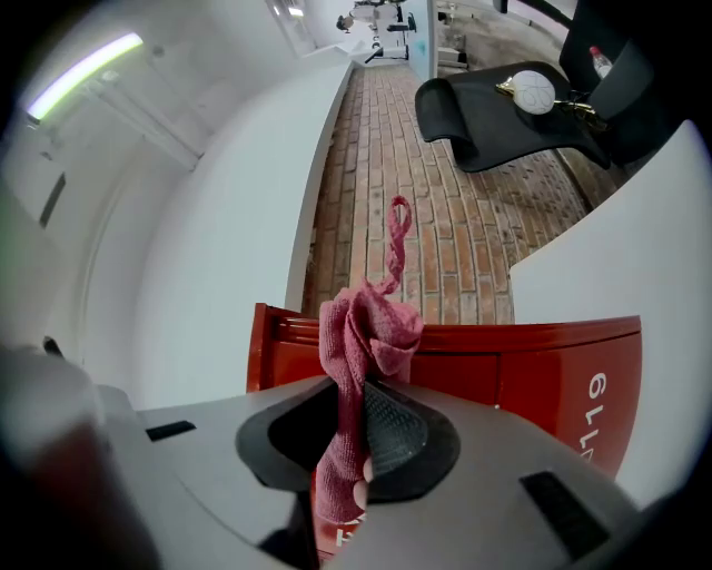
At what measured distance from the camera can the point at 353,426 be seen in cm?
9.2

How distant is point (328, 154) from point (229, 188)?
20.91 inches

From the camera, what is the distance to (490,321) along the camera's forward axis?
414 mm

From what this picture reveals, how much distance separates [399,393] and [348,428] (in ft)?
0.15

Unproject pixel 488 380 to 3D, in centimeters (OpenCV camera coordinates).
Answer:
(10.1, 6.7, 9.7)

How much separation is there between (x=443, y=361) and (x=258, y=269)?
53.1cm

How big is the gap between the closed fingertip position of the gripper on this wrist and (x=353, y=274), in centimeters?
45.3

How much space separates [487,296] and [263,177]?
3.142 feet

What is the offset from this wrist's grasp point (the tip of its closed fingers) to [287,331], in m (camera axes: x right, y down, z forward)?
(-0.051, -0.018, 0.032)

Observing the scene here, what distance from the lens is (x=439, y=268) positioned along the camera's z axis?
48.5 centimetres

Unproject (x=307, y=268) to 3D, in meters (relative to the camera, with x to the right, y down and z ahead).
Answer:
(-0.166, -0.079, 0.589)

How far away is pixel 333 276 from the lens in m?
0.56

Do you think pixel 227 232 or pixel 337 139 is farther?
pixel 337 139

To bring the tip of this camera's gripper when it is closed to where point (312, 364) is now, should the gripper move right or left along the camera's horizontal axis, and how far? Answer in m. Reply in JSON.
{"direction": "left", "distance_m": 0.026}

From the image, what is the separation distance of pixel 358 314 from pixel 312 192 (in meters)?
0.61

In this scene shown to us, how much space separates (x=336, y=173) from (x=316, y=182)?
157 millimetres

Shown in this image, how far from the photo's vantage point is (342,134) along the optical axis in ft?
2.47

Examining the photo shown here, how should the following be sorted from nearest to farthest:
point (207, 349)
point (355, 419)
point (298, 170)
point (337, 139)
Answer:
point (355, 419) → point (207, 349) → point (298, 170) → point (337, 139)

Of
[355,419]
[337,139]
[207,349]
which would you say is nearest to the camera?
[355,419]

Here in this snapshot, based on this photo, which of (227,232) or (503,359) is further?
(227,232)

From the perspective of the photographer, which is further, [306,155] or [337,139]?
[337,139]

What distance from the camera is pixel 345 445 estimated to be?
89 millimetres

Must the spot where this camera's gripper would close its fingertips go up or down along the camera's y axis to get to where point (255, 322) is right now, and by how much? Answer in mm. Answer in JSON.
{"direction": "up", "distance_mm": 25}

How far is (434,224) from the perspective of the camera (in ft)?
1.71

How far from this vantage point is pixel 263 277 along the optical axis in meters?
0.47

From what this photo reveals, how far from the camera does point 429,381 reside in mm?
117

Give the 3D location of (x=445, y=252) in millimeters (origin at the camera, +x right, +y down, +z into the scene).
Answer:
(294, -124, 491)
